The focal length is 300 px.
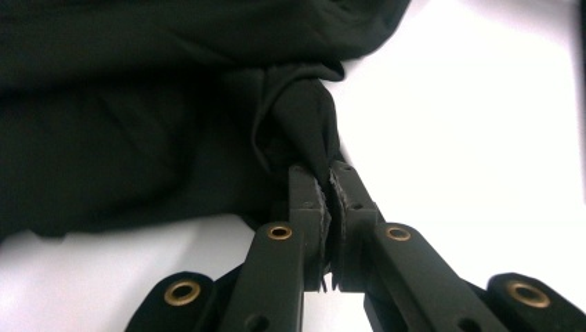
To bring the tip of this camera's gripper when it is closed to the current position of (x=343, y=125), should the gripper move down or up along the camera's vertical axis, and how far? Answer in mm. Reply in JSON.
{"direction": "up", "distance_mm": 31}

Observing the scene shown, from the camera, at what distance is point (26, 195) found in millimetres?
102

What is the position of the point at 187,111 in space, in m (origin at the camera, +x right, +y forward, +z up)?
(-0.049, 0.139, 0.025)

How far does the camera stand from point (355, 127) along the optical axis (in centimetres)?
17.2

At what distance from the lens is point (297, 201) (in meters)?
0.083

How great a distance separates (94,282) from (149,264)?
36 millimetres

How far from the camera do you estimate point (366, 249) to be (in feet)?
0.239

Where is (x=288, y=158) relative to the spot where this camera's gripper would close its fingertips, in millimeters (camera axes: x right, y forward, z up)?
(-12, 5, 11)

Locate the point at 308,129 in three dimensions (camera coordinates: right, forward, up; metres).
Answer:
(0.006, 0.111, 0.014)

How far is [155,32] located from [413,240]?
0.122 metres

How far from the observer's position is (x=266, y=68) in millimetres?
140

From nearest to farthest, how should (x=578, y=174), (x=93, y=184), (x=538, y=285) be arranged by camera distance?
(x=538, y=285)
(x=93, y=184)
(x=578, y=174)

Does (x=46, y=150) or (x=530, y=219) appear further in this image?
(x=530, y=219)

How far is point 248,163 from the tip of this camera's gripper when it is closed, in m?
0.035

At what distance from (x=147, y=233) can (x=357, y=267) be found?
0.256 ft

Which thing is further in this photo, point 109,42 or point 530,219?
point 530,219

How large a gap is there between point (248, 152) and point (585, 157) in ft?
0.765

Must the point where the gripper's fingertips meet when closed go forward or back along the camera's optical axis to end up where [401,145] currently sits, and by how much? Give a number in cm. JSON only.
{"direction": "forward", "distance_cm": 6.2}

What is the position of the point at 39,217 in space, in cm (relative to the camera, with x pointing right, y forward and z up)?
(-8.4, 9.9, -1.7)

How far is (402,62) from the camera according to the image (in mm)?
205

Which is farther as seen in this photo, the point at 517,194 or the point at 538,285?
the point at 517,194

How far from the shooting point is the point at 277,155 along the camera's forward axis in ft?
0.396

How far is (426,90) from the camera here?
200 millimetres

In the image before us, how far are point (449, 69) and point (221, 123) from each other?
0.560 ft

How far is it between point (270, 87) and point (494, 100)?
0.175m

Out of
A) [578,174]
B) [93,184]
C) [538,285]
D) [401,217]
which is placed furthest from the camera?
[578,174]

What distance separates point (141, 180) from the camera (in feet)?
0.373
